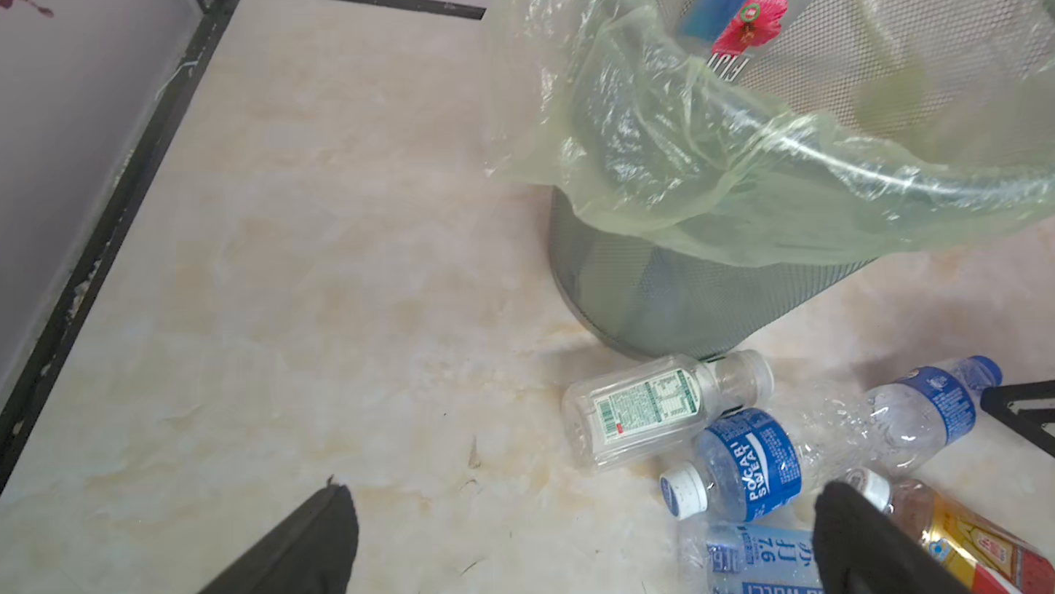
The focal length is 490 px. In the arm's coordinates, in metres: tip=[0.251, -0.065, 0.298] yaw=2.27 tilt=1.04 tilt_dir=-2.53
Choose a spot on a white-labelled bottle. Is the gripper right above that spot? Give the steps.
White-labelled bottle: pixel (642, 408)
Going straight down, the gripper lands at: (513, 557)
Offset right in the image ≈ 0.080 m
Offset up in the image ≈ 0.080 m
Image right, in the arm's axes = (cos(yaw), sin(yaw)) = (cos(2.27), sin(2.27)) = (-0.644, 0.765)
Image up, in the arm's axes = (-sin(yaw), cos(yaw)) = (-0.765, -0.644)
Move = offset right * image right + offset up * image up = 0.080 * (-0.644, 0.765) + 0.080 * (-0.765, -0.644) = (-0.113, 0.010) m
Target = tip + move = (0.251, -0.065) + (-0.113, 0.010) = (0.138, -0.055) m
Length of the move = sqrt((-0.113)^2 + 0.010^2) = 0.113 m
Lined up (within 0.02 m)? 0.113 >= 0.02, so no
